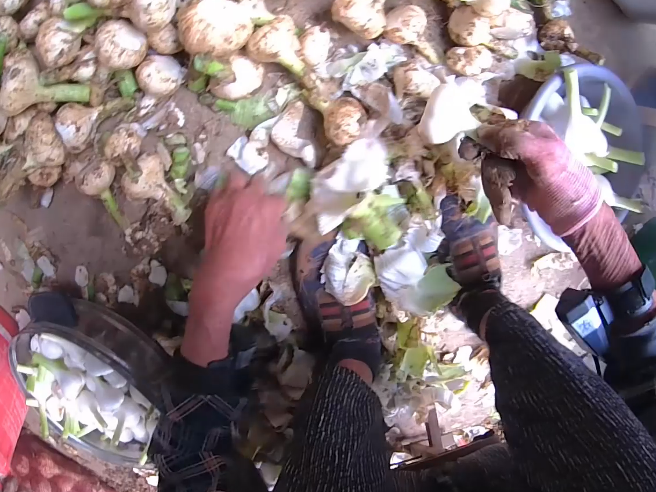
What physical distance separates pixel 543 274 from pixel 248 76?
1.666 ft

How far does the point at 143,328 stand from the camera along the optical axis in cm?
43.6

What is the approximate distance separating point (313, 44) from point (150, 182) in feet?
0.68

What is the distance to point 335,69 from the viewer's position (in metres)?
0.33

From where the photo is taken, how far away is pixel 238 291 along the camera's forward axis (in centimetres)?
28.1

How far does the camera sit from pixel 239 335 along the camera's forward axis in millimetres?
327

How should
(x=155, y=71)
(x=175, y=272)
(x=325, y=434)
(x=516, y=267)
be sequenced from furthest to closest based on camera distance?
(x=516, y=267) → (x=175, y=272) → (x=155, y=71) → (x=325, y=434)

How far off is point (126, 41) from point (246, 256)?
0.23 meters

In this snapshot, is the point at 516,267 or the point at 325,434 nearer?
the point at 325,434

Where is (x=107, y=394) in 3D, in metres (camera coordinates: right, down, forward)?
(-0.306, 0.196, 0.387)

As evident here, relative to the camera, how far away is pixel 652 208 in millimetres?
383

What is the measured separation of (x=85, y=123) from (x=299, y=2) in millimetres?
249

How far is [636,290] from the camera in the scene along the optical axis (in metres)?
0.21

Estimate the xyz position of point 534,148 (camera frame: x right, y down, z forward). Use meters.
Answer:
(0.147, -0.072, 0.218)

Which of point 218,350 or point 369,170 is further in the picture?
point 369,170

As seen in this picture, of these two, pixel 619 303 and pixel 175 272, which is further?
pixel 175 272

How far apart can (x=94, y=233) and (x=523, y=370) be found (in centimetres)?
48.5

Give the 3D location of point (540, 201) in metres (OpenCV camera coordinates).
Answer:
(0.172, -0.038, 0.252)

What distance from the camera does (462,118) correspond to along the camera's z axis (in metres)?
0.26

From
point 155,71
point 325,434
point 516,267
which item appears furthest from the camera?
point 516,267

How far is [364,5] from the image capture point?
0.27 meters

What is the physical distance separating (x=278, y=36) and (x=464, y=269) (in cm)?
32.1

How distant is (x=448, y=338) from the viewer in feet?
1.74
